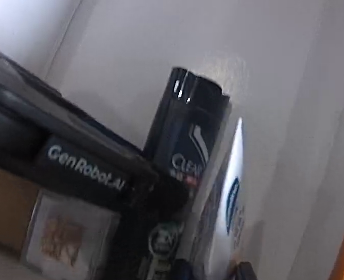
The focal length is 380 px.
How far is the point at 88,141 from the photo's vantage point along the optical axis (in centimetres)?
12.8

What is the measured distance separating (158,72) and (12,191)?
0.124m

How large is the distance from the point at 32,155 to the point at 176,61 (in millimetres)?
148

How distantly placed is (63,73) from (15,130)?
0.512ft

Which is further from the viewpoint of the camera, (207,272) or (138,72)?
(138,72)

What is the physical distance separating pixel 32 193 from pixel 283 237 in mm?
159

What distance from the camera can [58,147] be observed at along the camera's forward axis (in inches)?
4.74

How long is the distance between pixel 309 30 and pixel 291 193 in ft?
0.357

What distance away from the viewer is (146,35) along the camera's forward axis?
0.830 feet

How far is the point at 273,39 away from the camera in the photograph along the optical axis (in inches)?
9.33

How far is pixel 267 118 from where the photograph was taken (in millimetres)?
226

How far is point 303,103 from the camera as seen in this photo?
0.224m

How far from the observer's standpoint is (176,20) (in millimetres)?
252

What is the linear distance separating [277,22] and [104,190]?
0.551ft

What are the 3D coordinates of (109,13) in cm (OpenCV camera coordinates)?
(-4.6, -9.1, 26.2)

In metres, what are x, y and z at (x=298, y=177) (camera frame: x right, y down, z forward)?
(0.073, 0.021, 0.212)

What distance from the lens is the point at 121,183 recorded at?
0.471 feet

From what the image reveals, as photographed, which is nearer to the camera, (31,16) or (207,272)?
(207,272)

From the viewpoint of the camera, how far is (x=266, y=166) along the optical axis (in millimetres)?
219

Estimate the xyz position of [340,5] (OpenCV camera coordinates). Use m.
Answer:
(0.112, -0.096, 0.233)
